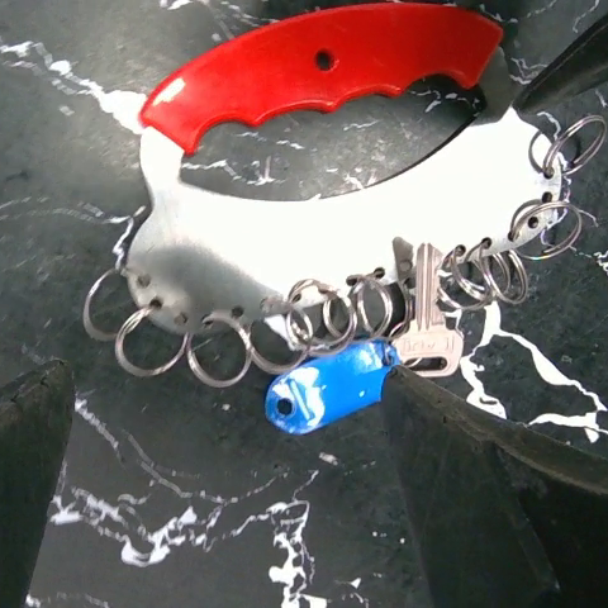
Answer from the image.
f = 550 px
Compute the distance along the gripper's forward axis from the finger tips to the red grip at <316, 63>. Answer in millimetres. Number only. 83
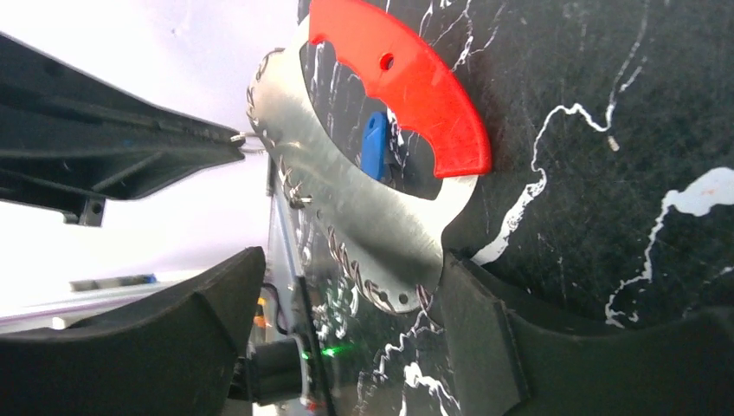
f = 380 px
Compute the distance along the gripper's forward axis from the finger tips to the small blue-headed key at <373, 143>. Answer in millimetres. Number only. 78
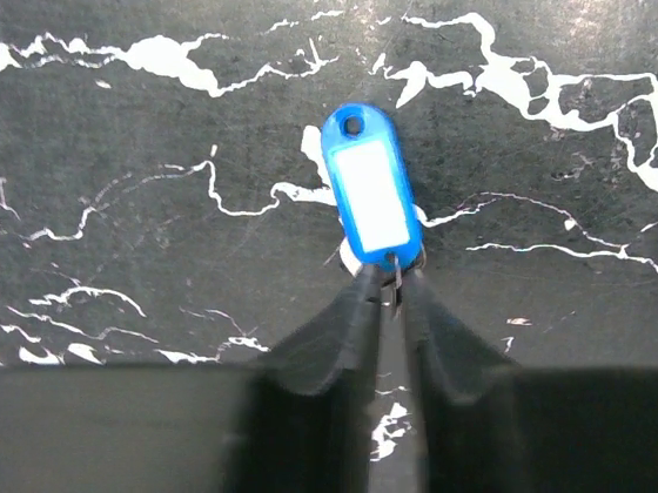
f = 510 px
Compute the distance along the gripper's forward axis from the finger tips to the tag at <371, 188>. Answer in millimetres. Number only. 14
